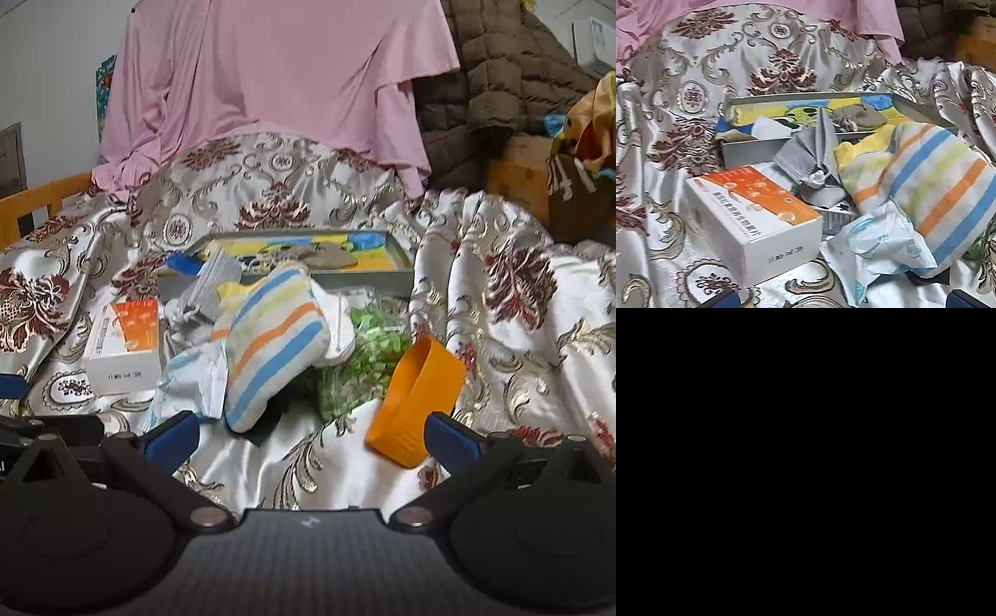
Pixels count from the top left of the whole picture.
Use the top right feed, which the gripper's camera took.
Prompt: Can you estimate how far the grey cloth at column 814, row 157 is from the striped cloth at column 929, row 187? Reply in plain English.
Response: 12.0cm or so.

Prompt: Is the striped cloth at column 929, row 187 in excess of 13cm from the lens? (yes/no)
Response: Yes.

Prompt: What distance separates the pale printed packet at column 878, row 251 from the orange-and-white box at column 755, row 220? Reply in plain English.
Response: About 9.8cm.

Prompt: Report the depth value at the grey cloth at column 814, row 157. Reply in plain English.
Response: Roughly 32.2cm from the viewpoint.

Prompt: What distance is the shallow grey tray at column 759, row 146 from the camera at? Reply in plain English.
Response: It's 40.3cm away.

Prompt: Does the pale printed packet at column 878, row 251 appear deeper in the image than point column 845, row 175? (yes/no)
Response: No.

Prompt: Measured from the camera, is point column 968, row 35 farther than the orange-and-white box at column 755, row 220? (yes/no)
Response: Yes.

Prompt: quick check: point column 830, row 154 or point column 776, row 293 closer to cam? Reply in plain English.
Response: Point column 776, row 293 is the nearer one.

